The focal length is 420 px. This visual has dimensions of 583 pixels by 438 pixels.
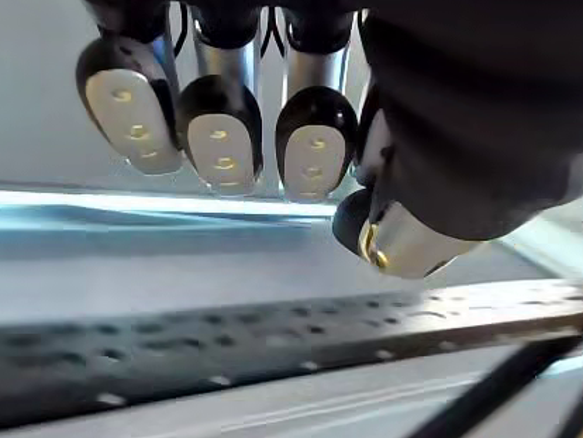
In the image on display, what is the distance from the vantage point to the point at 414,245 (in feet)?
0.338

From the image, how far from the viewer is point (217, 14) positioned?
0.291ft

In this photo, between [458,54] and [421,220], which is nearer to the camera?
[458,54]

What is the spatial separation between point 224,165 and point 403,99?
0.064 m

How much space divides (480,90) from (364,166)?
1.94 inches

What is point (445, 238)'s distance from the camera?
3.78 inches

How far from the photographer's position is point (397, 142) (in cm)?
8.0

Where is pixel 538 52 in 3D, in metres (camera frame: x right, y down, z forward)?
(0.032, -0.022, 0.053)

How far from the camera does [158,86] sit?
101 millimetres

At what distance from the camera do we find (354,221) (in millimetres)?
121

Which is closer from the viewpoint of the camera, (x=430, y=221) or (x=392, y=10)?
(x=392, y=10)

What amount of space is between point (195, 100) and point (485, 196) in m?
0.071

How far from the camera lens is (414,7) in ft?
0.183

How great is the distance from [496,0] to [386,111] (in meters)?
0.028

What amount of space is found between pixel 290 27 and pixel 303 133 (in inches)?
1.02

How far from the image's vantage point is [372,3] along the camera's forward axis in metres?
0.059

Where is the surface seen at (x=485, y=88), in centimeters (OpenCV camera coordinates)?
(2.7, -1.9, 5.8)

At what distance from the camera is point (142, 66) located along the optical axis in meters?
0.094

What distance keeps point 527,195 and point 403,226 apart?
0.032 meters

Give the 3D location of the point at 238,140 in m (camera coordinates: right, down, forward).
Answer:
(-0.014, -0.021, 0.112)

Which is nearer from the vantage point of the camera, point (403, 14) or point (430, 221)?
point (403, 14)
